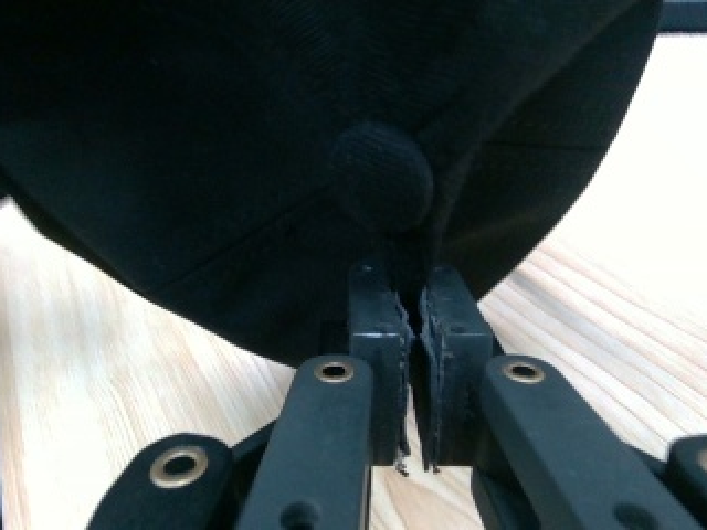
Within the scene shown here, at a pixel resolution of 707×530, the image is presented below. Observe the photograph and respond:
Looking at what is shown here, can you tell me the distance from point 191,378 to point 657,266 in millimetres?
222

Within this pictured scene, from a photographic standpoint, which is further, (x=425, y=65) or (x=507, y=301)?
(x=507, y=301)

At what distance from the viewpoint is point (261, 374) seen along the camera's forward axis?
21.4 cm

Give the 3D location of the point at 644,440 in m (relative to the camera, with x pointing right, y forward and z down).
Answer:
(0.102, 0.166, 0.062)

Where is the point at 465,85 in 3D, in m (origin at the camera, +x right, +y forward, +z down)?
(0.016, 0.070, -0.026)

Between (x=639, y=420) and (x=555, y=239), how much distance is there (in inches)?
4.00

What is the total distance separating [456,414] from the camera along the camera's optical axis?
78 mm

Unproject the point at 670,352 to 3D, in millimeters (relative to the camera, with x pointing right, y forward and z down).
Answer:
(127, 190, 35)

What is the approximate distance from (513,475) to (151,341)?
214 millimetres

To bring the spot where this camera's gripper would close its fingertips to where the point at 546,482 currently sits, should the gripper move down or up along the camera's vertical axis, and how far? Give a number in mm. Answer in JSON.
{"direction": "down", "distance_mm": 17}

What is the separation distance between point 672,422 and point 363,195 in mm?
159

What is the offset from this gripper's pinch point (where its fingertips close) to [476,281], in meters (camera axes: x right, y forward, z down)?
(0.028, 0.033, -0.001)

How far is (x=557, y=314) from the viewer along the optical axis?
212 mm

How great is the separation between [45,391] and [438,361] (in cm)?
22.2

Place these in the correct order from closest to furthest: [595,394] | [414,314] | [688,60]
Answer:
[414,314], [595,394], [688,60]

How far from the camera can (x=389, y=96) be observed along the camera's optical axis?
0.072 m

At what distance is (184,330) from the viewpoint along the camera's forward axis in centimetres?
24.1

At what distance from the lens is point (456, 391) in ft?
0.252

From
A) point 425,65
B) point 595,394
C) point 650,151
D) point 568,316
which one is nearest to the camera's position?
point 425,65

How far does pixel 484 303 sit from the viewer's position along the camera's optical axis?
222mm

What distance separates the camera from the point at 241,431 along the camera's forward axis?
0.195m

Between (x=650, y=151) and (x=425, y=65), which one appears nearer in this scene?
(x=425, y=65)

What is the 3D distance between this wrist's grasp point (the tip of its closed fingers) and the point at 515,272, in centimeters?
14.0

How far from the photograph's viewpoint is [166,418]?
0.205 m

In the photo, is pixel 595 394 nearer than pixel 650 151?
Yes

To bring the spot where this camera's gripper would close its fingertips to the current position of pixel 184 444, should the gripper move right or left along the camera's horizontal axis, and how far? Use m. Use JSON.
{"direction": "left", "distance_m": 0.030}
